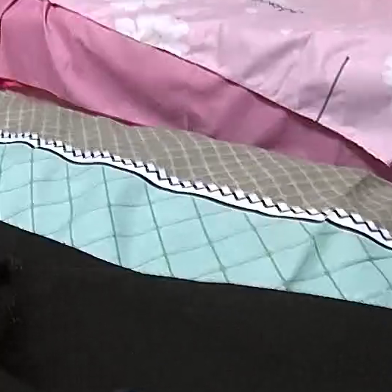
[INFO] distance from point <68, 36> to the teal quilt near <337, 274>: 0.81 metres
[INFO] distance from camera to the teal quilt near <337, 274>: 0.27 metres
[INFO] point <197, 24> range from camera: 0.84 metres
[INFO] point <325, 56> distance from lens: 0.75 metres
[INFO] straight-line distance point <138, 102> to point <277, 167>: 0.57 metres
